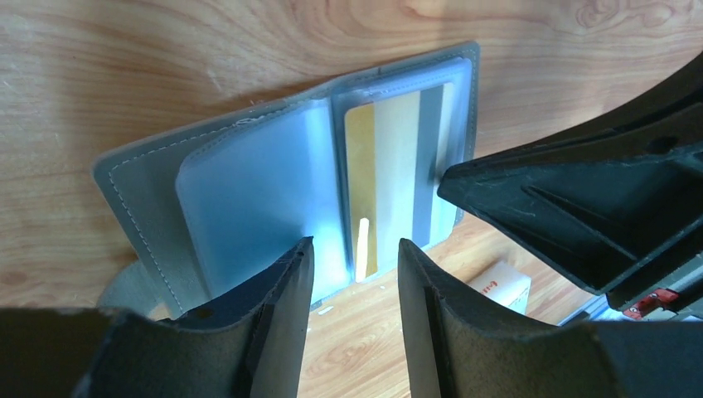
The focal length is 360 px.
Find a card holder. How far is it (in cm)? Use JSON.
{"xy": [321, 163], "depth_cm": 13.5}
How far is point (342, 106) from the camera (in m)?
0.13
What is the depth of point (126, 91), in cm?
9.9
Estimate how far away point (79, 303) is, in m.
0.12
